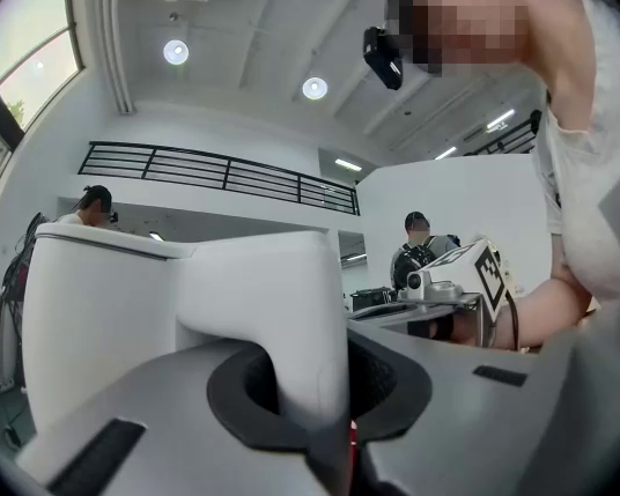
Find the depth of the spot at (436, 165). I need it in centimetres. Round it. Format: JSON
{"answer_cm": 243}
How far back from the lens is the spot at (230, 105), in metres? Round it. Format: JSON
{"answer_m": 2.99}
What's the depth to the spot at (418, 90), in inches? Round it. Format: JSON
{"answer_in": 113}
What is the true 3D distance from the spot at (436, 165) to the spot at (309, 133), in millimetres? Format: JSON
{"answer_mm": 2962}
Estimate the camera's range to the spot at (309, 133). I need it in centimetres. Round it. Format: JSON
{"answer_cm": 380}
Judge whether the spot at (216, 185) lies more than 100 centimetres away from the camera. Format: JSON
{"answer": true}
